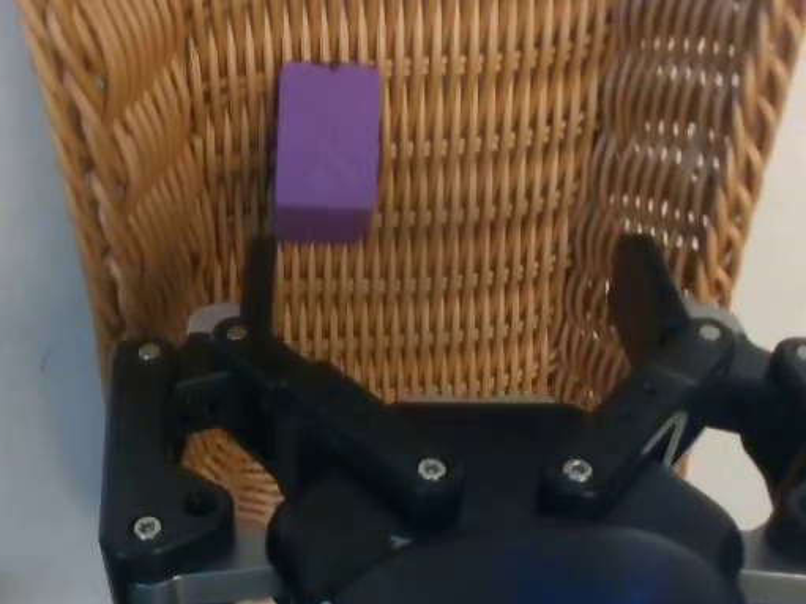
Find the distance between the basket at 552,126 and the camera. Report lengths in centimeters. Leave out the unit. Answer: 31.5
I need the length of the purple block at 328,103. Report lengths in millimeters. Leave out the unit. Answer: 56
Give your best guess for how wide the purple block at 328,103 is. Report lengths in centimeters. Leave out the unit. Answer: 3.1
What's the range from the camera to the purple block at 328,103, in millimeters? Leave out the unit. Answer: 285
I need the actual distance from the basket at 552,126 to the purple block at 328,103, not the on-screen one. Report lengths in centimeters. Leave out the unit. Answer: 8.0
